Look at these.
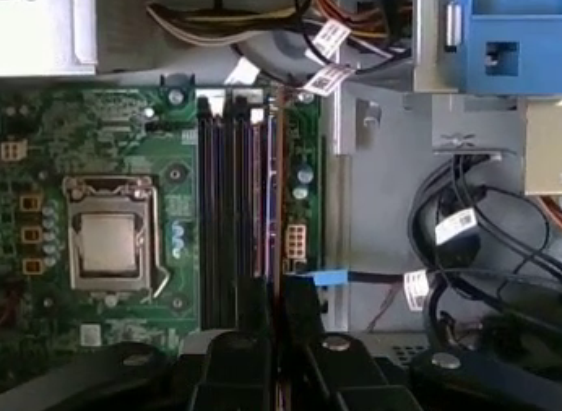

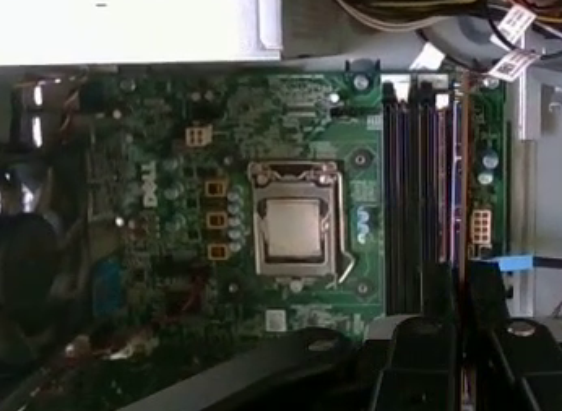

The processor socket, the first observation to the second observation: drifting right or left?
right

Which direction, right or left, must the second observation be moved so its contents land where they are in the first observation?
left

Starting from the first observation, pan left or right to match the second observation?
left

